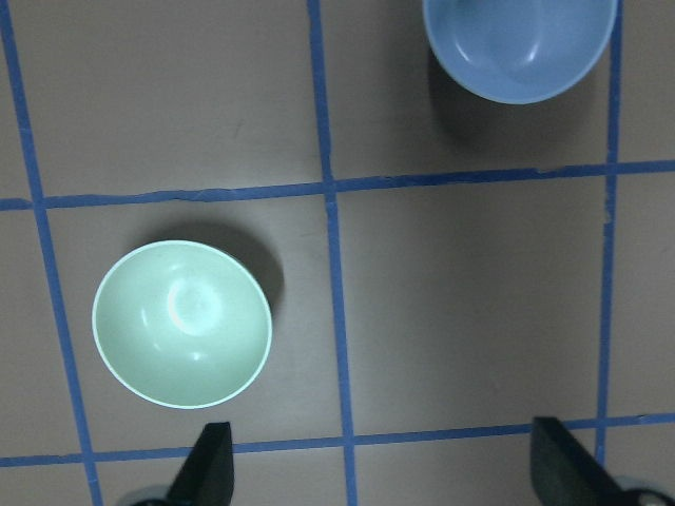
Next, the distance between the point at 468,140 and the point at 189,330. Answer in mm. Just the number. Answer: 290
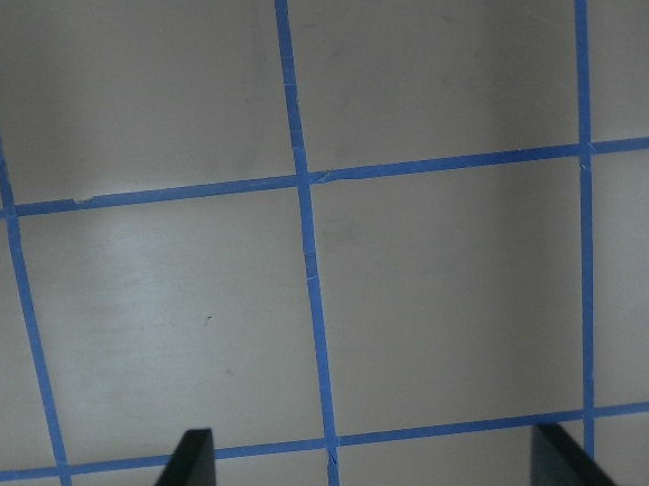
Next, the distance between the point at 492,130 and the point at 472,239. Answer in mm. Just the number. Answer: 92
